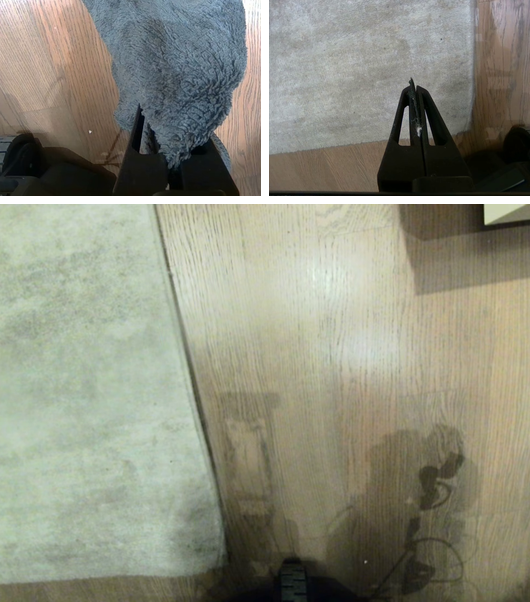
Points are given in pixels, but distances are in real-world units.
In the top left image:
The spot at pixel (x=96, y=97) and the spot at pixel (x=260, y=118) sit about 39.4 centimetres from each other.
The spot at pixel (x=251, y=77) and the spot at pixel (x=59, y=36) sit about 41.5 centimetres from each other.
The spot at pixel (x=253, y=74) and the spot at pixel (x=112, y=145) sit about 37.1 centimetres from each other.
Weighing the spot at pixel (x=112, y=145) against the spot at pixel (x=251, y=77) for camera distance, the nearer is the spot at pixel (x=251, y=77).
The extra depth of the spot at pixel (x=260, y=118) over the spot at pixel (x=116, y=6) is 35.3 centimetres.
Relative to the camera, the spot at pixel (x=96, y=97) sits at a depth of 49.2 centimetres.
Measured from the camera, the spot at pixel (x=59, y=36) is 43.9 centimetres away.
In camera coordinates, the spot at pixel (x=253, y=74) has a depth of 44.4 centimetres.
